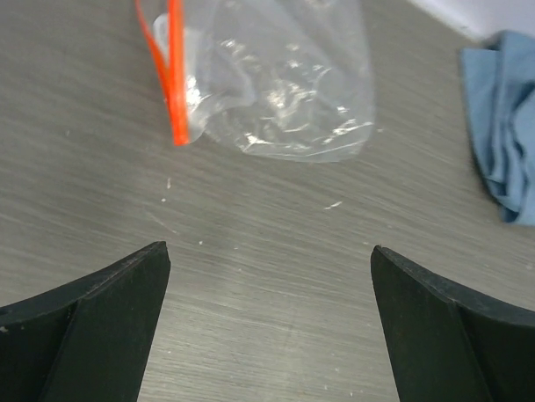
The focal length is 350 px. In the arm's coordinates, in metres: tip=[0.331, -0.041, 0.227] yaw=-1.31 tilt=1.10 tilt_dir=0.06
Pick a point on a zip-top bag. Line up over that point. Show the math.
Zip-top bag: pixel (283, 88)
Where the gripper would land: (193, 263)
Offset right in the picture ≈ 0.090 m
Offset up in the picture ≈ 0.202 m
Picture right, in the arm's axes = (cos(yaw), sin(yaw)) = (cos(-1.31), sin(-1.31)) = (0.258, -0.966)
Picture up, in the arm's axes = (-sin(yaw), cos(yaw)) = (0.966, 0.258)
Move = offset right × picture right + offset up × picture up = 0.090 × (0.258, -0.966) + 0.202 × (0.966, 0.258) = (0.218, -0.035) m
New position = tip + move = (0.331, -0.041) + (0.218, -0.035) = (0.549, -0.076) m
Distance to move = √(0.218² + (-0.035)²) = 0.221 m
Lined up to begin with (within 0.02 m)? 0.221 ≥ 0.02, so no
